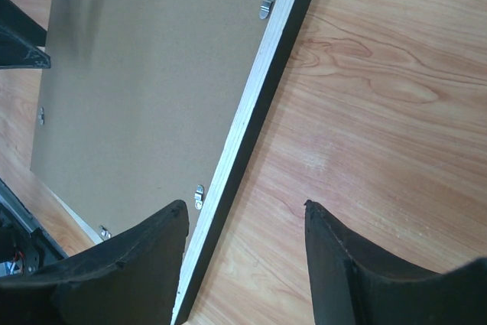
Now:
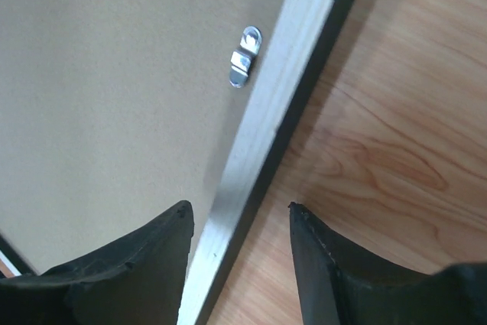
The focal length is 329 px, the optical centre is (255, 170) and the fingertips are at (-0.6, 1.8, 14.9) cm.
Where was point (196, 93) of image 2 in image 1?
[239, 29]
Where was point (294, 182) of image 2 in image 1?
[293, 76]
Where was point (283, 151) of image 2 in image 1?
[286, 59]
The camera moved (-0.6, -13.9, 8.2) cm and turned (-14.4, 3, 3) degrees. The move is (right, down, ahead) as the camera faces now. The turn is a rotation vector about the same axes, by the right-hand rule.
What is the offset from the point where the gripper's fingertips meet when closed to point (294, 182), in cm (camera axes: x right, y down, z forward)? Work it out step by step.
Same point in image 1: (293, 76)
Lens distortion: small
With the camera's turn undone = (293, 76) rotated by (14.4, -3, -3) degrees = (271, -24)
Shift in y = -24 − 182 = -206 px
Pixels from centre = -24 − 170 = -194 px
Depth = (focal length × move down − pixels from centre × move ahead) / shift = (329 × (-13.9) − (-194) × 8.2) / (-206) = (-4573.1 − (-1590.8)) / (-206) = -2982.3 / (-206) = 14.5 cm
Right of the camera = (x − centre x) × depth / focal length = (294 − 255) × 14.5 / 329 = 1.7 cm
Down from the camera = (y − centre y) × depth / focal length = (182 − 170) × 14.5 / 329 = 0.5 cm
Offset = (right, down, depth) − fingertips = (1.7, 0.5, 14.5) − (-0.6, 1.8, 14.9) = (2.3, -1.3, -0.4) cm
Between the fingers? maybe
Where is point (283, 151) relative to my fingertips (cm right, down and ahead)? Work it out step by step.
Same point in image 1: (286, 59)
Lens distortion: small
With the camera's turn undone = (286, 59) rotated by (14.4, -3, -3) degrees = (263, -45)
Shift in y = -45 − 151 = -196 px
Pixels from centre = -45 − 170 = -215 px
Depth = (focal length × move down − pixels from centre × move ahead) / shift = (329 × (-13.9) − (-215) × 8.2) / (-196) = (-4573.1 − (-1763)) / (-196) = -2810.1 / (-196) = 14.3 cm
Right of the camera = (x − centre x) × depth / focal length = (283 − 255) × 14.3 / 329 = 1.2 cm
Down from the camera = (y − centre y) × depth / focal length = (151 − 170) × 14.3 / 329 = -0.8 cm
Offset = (right, down, depth) − fingertips = (1.2, -0.8, 14.3) − (-0.6, 1.8, 14.9) = (1.8, -2.6, -0.6) cm
Between the fingers? no
